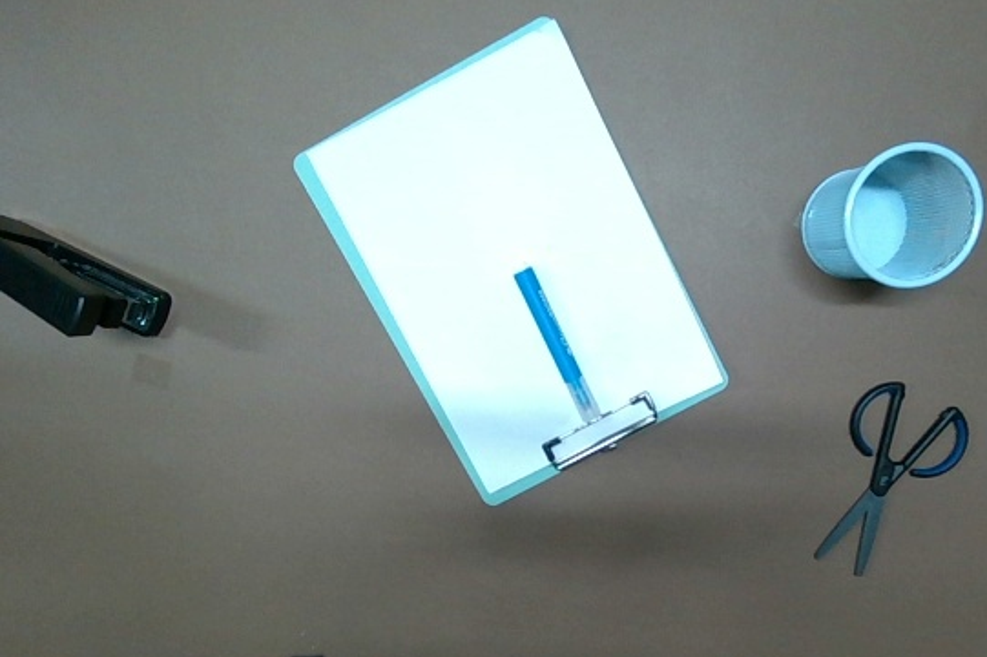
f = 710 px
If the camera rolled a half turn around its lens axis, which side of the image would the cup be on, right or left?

left

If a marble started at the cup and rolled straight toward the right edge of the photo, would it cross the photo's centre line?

no

